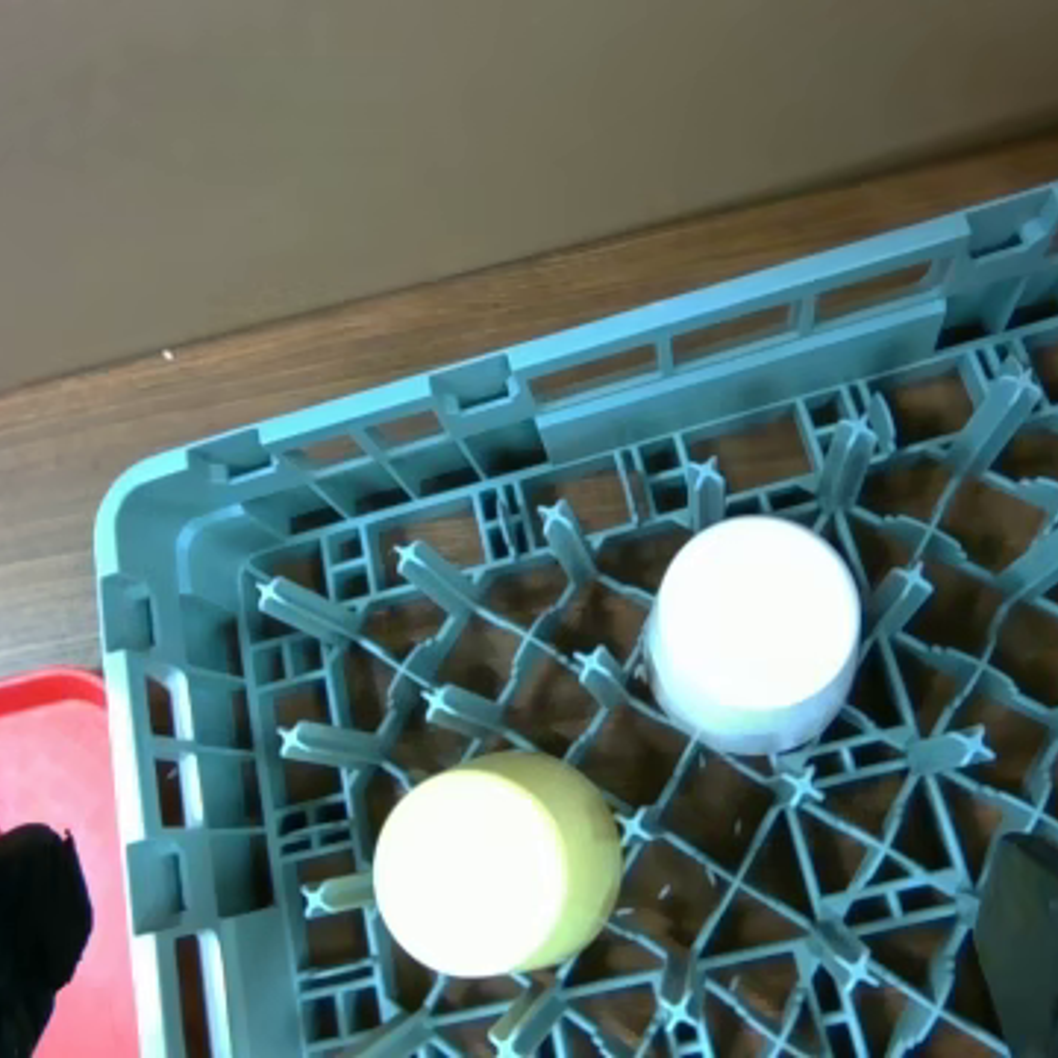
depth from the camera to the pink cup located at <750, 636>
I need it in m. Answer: 0.274
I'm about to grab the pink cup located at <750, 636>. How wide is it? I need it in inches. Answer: 2.4
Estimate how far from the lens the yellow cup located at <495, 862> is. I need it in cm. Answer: 27.0
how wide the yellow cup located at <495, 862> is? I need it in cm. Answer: 8.1
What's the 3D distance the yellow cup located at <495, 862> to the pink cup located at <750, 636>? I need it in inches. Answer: 3.8
